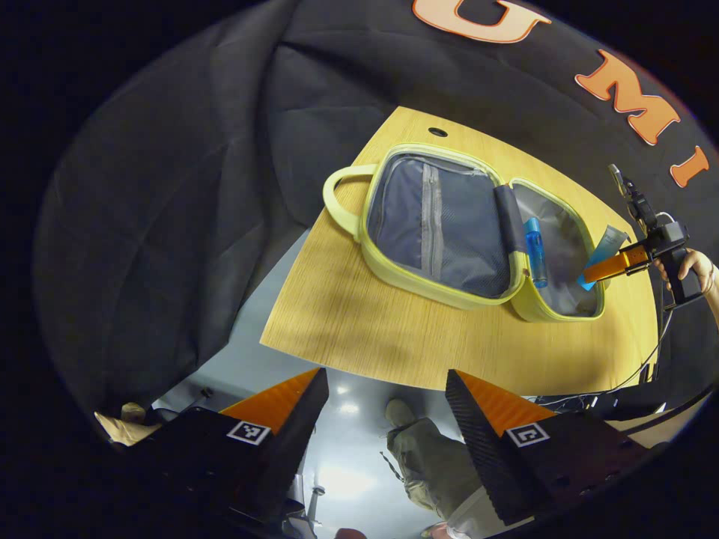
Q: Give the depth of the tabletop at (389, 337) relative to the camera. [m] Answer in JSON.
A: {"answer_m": 0.284}
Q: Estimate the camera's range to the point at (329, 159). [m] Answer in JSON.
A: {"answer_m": 0.776}
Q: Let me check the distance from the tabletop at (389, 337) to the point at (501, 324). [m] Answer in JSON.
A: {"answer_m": 0.173}
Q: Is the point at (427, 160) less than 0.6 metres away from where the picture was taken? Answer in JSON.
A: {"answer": true}
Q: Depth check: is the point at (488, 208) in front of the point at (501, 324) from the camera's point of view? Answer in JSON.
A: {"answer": false}
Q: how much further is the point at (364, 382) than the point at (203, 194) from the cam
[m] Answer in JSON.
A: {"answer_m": 0.409}
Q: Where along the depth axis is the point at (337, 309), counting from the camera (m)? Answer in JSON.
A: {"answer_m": 0.294}
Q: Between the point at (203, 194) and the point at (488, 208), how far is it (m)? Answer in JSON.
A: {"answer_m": 0.684}
